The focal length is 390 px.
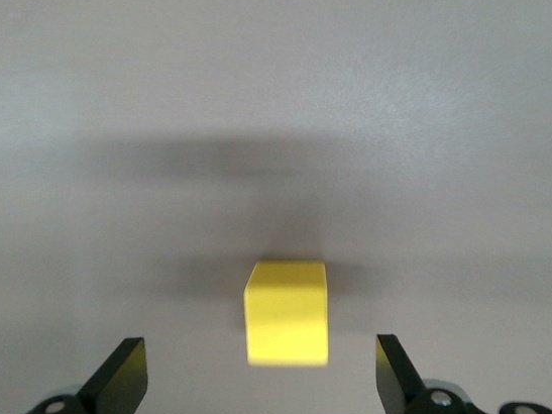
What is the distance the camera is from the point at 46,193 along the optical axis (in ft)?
0.931

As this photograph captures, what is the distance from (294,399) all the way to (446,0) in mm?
295

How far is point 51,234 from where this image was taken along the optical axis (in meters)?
0.289

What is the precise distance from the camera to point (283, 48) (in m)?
0.251

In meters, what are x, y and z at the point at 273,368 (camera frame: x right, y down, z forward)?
(-0.001, 0.120, 0.293)

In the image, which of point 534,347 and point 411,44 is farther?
point 534,347

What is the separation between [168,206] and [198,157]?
0.137ft

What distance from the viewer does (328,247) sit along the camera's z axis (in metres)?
0.272

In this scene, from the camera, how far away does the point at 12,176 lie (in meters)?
0.284

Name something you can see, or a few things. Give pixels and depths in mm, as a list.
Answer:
- small bright-yellow cube (287, 312): 234 mm

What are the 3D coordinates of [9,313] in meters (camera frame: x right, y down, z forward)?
(-0.204, 0.082, 0.304)

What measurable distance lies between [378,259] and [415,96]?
0.111 metres

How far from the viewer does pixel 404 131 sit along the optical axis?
9.98 inches

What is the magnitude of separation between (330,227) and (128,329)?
6.70 inches

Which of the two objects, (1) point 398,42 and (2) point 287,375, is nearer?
(1) point 398,42

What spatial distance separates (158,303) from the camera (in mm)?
291

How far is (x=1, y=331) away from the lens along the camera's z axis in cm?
30.8

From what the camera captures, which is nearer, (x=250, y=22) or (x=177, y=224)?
(x=250, y=22)
